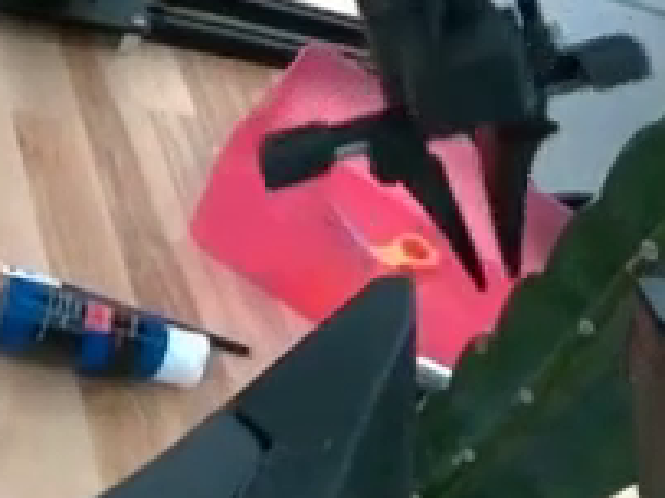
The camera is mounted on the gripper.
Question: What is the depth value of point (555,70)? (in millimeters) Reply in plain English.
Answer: The camera is 473 mm from point (555,70).

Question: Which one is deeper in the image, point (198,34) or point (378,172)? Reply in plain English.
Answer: Point (198,34) sits farther back.

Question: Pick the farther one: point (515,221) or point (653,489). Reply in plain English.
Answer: My answer is point (515,221).

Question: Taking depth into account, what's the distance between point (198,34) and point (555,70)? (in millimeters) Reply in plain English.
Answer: It's about 367 mm.

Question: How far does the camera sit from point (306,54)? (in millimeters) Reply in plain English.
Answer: It's about 718 mm away.

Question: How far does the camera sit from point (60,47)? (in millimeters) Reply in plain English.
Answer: Somewhere near 698 mm.

